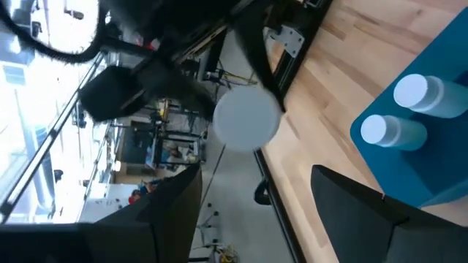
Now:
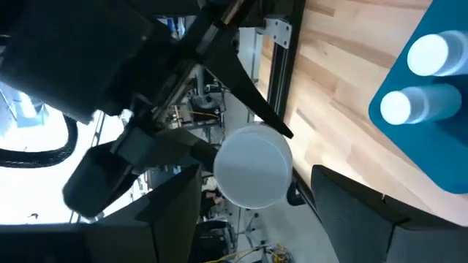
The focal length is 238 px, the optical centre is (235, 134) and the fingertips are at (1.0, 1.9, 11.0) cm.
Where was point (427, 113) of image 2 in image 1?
[396, 141]
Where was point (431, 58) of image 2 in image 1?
[411, 93]
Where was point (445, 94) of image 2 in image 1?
[415, 129]
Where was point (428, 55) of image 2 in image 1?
[410, 90]
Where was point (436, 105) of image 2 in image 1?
[405, 136]
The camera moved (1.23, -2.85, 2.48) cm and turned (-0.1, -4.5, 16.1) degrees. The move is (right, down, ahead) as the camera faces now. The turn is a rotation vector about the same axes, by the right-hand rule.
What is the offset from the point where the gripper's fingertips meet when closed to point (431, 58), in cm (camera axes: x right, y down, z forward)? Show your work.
Match in image 1: (411, 93)
Lens distortion: small
Without the rotation = (411, 93) rotated by (0.1, 4.5, -16.1) degrees = (422, 37)
Parallax in y = 37 - 58 = -21 px
Pixels from centre = 37 - 134 = -97 px
Depth = (focal length * move down - pixels from centre * move ahead) / parallax = (238 * (-2.85) - (-97) * 2.48) / (-21) = (-678.3 - (-240.56)) / (-21) = -437.74 / (-21) = 20.8 cm
Right of the camera ~ 17.3 cm
Down from the camera ~ -6.8 cm
Offset = (right, down, depth) - fingertips = (17.3, -6.8, 20.8) - (1.0, 1.9, 11.0) = (16.3, -8.7, 9.8) cm
Is that point where the fingertips would close? no
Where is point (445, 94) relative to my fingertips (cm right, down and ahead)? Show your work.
Match in image 1: (415, 129)
Lens distortion: small
Without the rotation = (415, 129) rotated by (0.1, 4.5, -16.1) degrees = (437, 73)
Parallax in y = 73 - 94 = -21 px
Pixels from centre = 73 - 134 = -61 px
Depth = (focal length * move down - pixels from centre * move ahead) / parallax = (238 * (-2.85) - (-61) * 2.48) / (-21) = (-678.3 - (-151.28)) / (-21) = -527.02 / (-21) = 25.1 cm
Right of the camera ~ 22.5 cm
Down from the camera ~ -4.2 cm
Offset = (right, down, depth) - fingertips = (22.5, -4.2, 25.1) - (1.0, 1.9, 11.0) = (21.5, -6.1, 14.1) cm
Is that point where the fingertips would close? no
